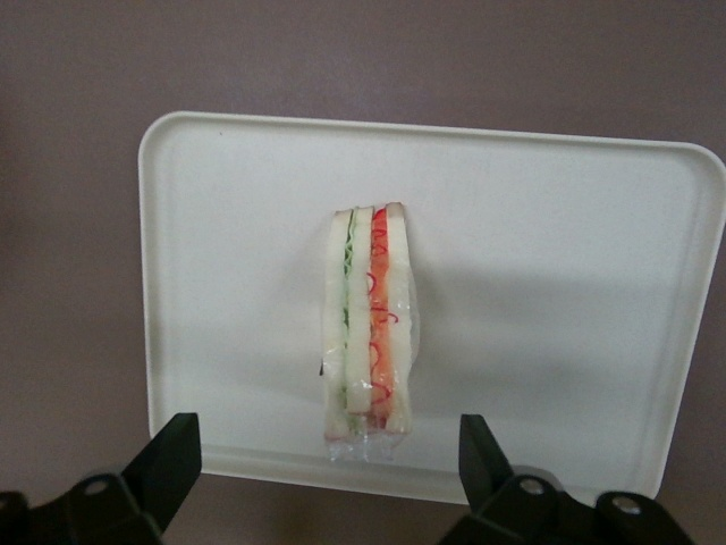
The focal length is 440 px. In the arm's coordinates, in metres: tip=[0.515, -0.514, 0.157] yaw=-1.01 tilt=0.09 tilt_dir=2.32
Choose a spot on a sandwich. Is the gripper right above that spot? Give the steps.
Sandwich: pixel (370, 323)
Spot straight below the gripper: (355, 350)
Error right in the image ≈ 0.007 m
Error up in the image ≈ 0.012 m
Image right, in the arm's axes = (cos(yaw), sin(yaw)) = (cos(-1.01), sin(-1.01)) = (0.532, -0.847)
Image up, in the arm's axes = (-sin(yaw), cos(yaw)) = (0.847, 0.532)
Move = error right × image right + error up × image up = 0.007 × (0.532, -0.847) + 0.012 × (0.847, 0.532) = (0.014, 0.000) m
Goal = tip + move = (0.515, -0.514) + (0.014, 0.000) = (0.529, -0.514) m
Distance to move = √(0.014² + 0.000²) = 0.014 m
Lined up (within 0.02 m)? 0.014 < 0.02, so yes
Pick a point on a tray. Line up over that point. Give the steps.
Tray: pixel (543, 273)
Spot straight below the gripper: (355, 350)
Error right in the image ≈ 0.119 m
Error up in the image ≈ 0.029 m
Image right, in the arm's axes = (cos(yaw), sin(yaw)) = (cos(-1.01), sin(-1.01)) = (0.532, -0.847)
Image up, in the arm's axes = (-sin(yaw), cos(yaw)) = (0.847, 0.532)
Move = error right × image right + error up × image up = 0.119 × (0.532, -0.847) + 0.029 × (0.847, 0.532) = (0.088, -0.085) m
Goal = tip + move = (0.515, -0.514) + (0.088, -0.085) = (0.603, -0.599) m
Distance to move = √(0.088² + (-0.085)²) = 0.122 m
Lined up already (within 0.02 m)? 0.122 ≥ 0.02, so no
